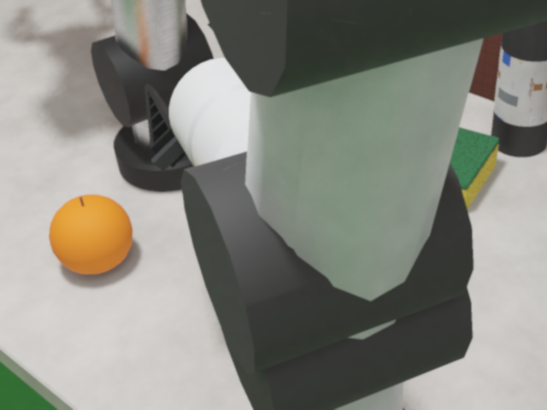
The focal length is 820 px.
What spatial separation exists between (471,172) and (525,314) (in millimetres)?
158

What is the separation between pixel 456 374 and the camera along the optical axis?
0.65m

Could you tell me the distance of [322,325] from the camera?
0.37m

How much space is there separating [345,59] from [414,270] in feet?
0.55

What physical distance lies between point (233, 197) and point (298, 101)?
0.09 m

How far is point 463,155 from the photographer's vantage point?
0.81 metres

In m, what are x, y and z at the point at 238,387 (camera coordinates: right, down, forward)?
(-0.028, 0.145, 0.659)

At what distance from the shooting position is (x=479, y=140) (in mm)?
824

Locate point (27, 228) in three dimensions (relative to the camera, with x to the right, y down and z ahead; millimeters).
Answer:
(-244, 23, 828)

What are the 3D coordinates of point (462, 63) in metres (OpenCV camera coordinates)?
(0.064, -0.048, 0.275)

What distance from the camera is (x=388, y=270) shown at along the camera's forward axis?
36.1 cm

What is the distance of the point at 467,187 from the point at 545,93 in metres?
0.13

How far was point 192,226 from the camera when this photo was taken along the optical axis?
1.404 ft

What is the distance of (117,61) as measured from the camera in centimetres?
76.9

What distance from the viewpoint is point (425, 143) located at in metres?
0.30

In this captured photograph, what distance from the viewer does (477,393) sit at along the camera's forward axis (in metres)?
0.64
